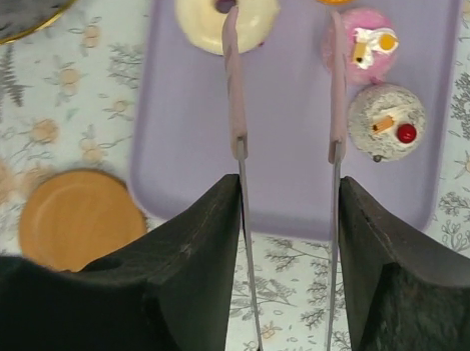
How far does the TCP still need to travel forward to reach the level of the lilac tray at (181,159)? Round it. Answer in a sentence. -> The forward distance from the fingertips along the tool axis to the lilac tray at (181,159) is 0.11 meters.
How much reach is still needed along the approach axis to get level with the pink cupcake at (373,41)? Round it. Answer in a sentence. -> Looking down the gripper's axis, the fingertips are behind the pink cupcake at (373,41) by 0.15 meters.
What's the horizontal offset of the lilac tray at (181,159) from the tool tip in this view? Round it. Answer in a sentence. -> The off-center distance of the lilac tray at (181,159) from the gripper centerline is 0.08 meters left.
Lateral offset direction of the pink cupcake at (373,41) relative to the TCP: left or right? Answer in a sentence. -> To center on the pink cupcake at (373,41), the arm must translate right.
